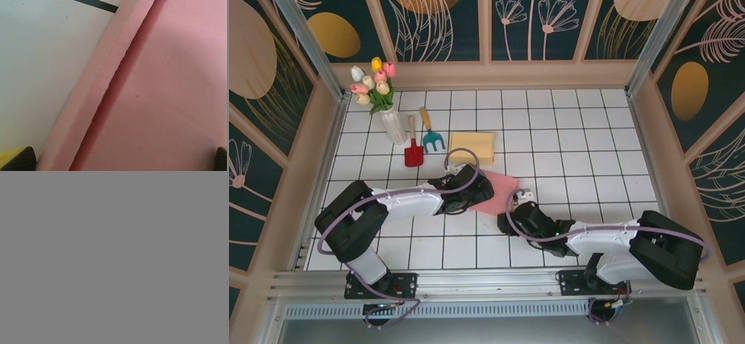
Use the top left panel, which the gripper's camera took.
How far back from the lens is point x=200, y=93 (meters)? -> 0.090 meters
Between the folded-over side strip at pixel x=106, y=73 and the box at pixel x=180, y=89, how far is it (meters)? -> 0.032 meters
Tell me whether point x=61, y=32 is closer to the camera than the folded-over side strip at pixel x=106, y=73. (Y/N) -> N
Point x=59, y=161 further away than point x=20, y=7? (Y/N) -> N
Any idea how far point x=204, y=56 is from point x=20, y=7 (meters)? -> 0.085 meters
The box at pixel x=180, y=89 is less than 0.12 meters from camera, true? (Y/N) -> Y
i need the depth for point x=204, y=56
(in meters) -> 0.090 meters
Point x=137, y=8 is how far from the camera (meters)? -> 0.077 meters
